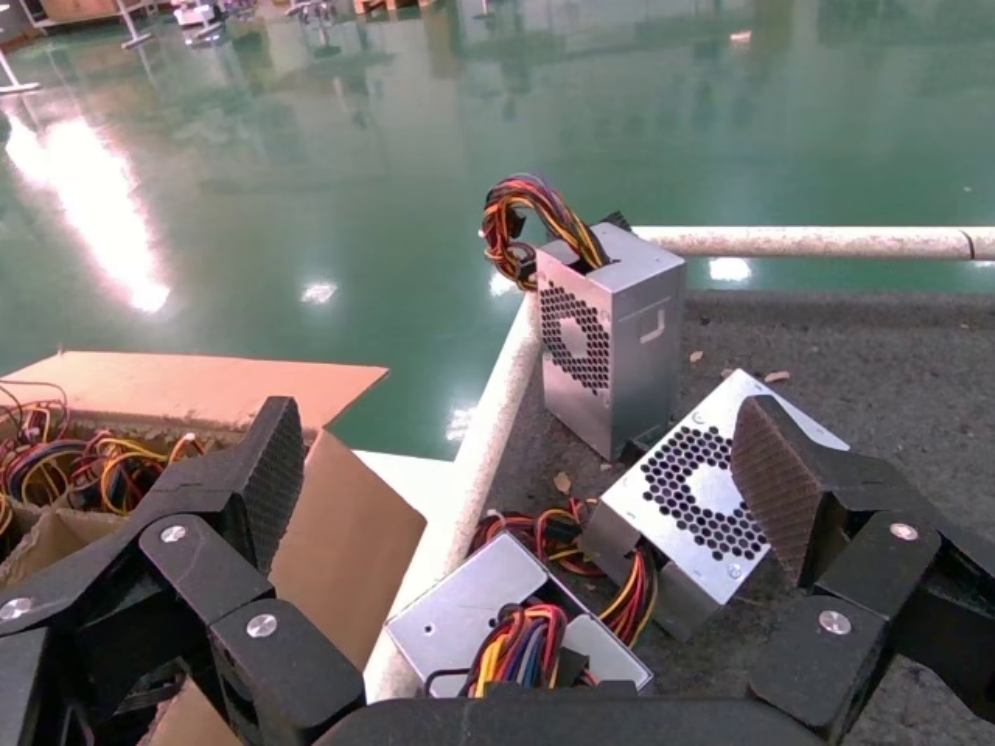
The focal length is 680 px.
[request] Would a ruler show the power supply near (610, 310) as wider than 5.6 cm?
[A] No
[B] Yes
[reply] [B] Yes
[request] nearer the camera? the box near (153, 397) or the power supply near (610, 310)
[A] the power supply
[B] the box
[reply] [A] the power supply
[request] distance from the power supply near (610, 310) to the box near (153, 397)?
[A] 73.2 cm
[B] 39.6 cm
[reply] [B] 39.6 cm
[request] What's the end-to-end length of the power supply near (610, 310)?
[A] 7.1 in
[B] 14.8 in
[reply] [A] 7.1 in
